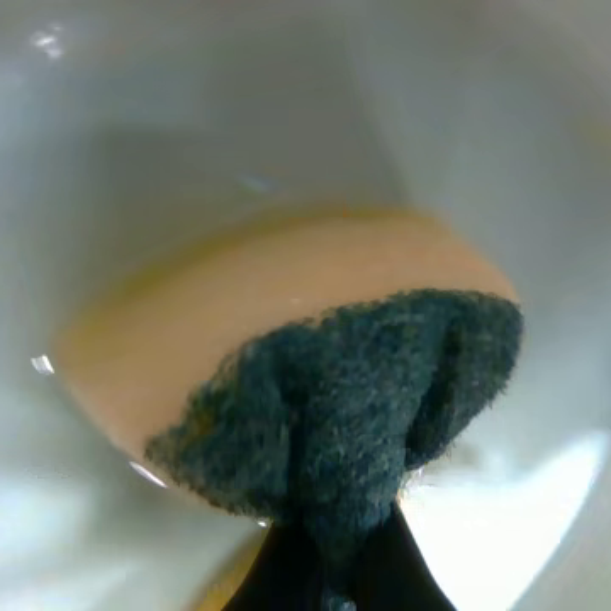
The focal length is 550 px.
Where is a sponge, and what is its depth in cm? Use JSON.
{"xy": [287, 367], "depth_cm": 7.7}
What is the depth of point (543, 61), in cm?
9.5
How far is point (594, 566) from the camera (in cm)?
14.4
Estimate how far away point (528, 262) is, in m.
0.109
